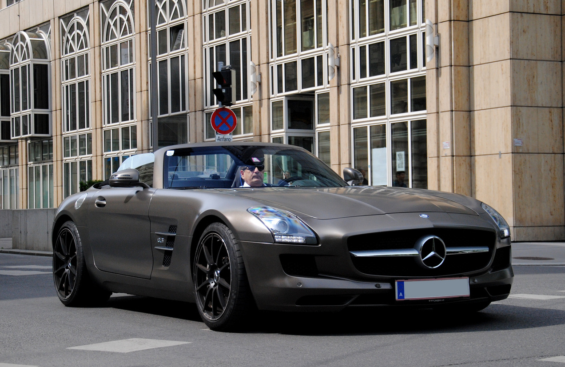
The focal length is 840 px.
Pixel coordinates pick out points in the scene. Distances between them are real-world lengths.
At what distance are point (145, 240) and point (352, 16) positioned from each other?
16.9 meters

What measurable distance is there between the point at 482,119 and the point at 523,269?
7.31 m

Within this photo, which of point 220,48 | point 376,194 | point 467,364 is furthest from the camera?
point 220,48

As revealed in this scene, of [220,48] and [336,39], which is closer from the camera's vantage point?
[336,39]

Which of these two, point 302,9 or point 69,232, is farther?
point 302,9

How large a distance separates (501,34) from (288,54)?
758 centimetres

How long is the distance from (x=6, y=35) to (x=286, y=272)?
43.0 meters

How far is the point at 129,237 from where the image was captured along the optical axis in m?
6.84

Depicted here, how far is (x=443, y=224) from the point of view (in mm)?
5438

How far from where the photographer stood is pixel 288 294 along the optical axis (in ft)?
17.4

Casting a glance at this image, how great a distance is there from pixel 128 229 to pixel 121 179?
17.2 inches

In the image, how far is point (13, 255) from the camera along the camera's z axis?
19.2 meters

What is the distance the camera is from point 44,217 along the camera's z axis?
20.5 meters

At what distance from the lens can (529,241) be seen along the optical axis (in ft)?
61.7

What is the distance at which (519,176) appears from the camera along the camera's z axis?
18.6 m

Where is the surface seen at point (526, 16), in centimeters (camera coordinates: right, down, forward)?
(542, -371, 1873)

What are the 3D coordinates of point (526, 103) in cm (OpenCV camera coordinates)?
(542, -178, 1869)

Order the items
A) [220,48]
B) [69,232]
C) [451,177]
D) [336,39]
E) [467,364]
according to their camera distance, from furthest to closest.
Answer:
[220,48], [336,39], [451,177], [69,232], [467,364]

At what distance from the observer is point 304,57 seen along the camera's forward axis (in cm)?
2394

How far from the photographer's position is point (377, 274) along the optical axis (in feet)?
17.4

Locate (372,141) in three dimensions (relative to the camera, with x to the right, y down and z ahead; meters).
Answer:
(2.36, -1.10, 21.98)

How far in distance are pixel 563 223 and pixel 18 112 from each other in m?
29.5
